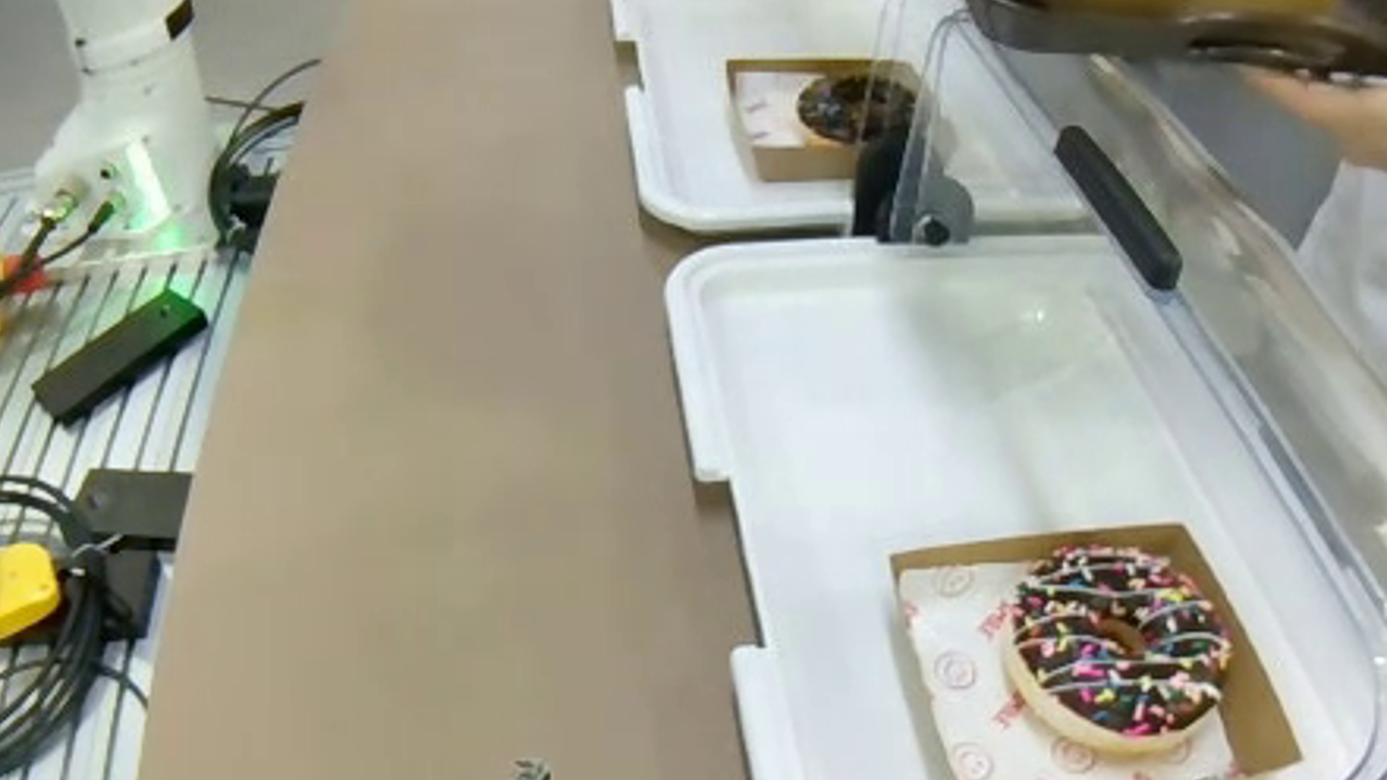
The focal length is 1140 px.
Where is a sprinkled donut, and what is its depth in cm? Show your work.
Location: (1114, 643)
Edges: (1035, 568), (1193, 726)
Size in the image = sqrt((1193 - 1035)^2 + (726 - 568)^2) = 223 px
True size ≈ 9.1 cm
Distance from the camera = focal length * true size / size in the image = 1140 * 9.1 / 223 = 46.5 cm
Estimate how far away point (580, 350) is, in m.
0.61
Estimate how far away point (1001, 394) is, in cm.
59.0
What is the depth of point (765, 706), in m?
0.43
